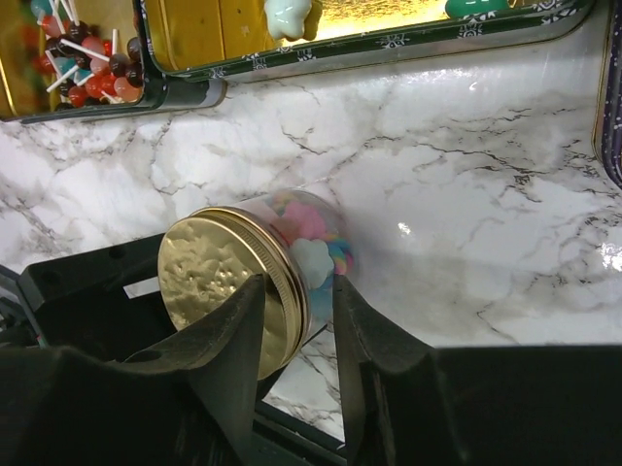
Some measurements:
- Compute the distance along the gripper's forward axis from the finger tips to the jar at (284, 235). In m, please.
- 0.026 m.
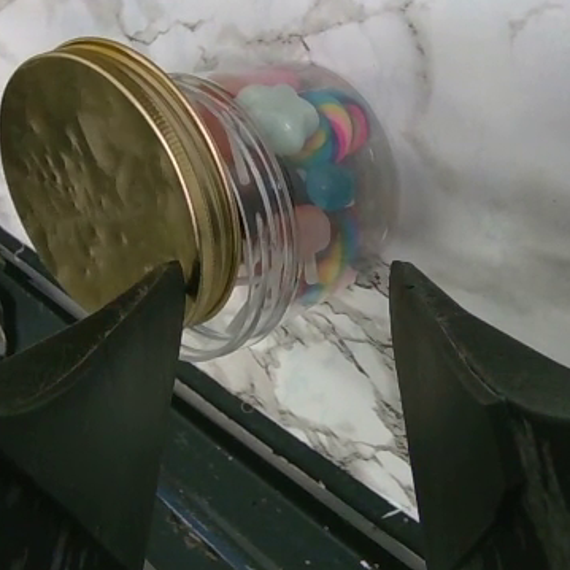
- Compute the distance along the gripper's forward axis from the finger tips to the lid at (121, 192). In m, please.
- 0.021 m.
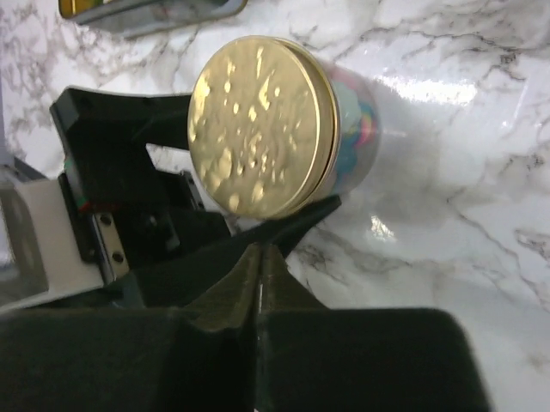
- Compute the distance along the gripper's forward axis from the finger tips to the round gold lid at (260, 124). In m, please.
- 0.043 m.
